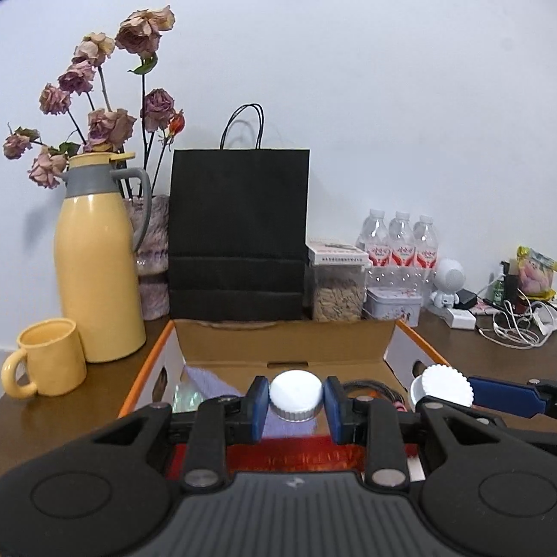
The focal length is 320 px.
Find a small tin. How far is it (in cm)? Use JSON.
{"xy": [394, 302], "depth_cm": 60.3}
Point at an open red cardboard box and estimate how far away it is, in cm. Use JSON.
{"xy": [296, 456], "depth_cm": 23.1}
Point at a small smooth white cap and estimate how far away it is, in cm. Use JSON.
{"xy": [296, 401], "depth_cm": 14.2}
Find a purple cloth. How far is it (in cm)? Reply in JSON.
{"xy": [210, 381], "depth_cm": 31.1}
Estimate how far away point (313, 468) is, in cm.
23.8
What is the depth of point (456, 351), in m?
0.527
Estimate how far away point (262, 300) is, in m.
0.591
